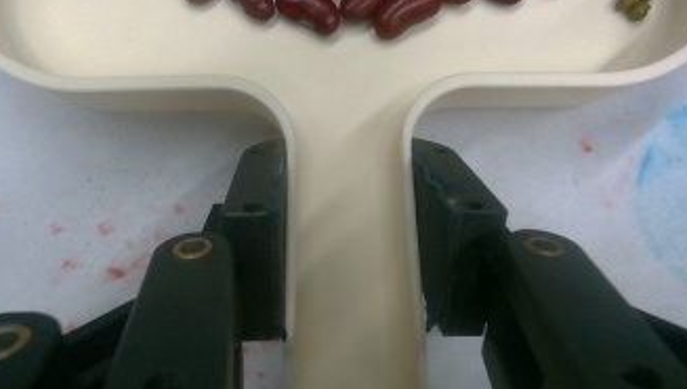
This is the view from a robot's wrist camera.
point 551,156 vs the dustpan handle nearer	The dustpan handle
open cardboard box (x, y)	Not found
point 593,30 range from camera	11 cm
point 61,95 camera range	9 cm
